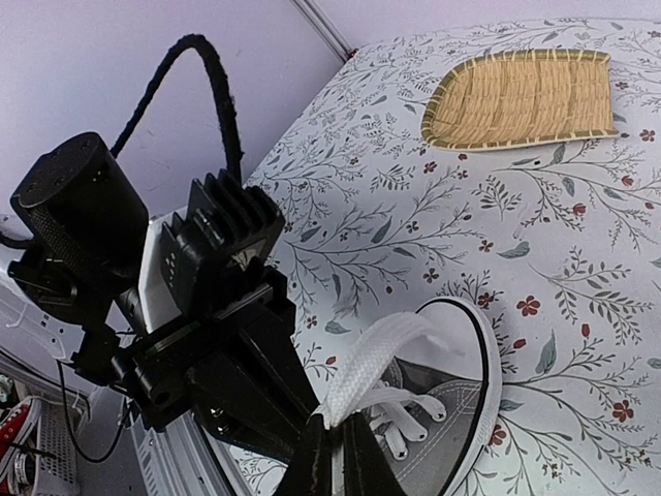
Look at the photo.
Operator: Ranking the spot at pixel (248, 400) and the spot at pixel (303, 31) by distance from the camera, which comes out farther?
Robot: From the camera's viewpoint, the farther of the spot at pixel (248, 400) and the spot at pixel (303, 31) is the spot at pixel (303, 31).
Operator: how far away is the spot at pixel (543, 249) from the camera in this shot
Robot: The camera is separated from the spot at pixel (543, 249) by 9.6 inches.
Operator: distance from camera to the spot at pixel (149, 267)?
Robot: The z-distance from the camera to the spot at pixel (149, 267) is 4.7 inches.
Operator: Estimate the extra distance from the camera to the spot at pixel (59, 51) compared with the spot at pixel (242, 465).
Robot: The additional distance from the camera to the spot at pixel (59, 51), beyond the spot at pixel (242, 465), is 5.1 inches.
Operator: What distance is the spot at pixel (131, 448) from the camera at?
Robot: The camera's distance to the spot at pixel (131, 448) comes out to 16.8 inches.
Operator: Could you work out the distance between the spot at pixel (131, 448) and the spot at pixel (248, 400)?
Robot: The distance of the spot at pixel (131, 448) from the spot at pixel (248, 400) is about 18.7 inches.
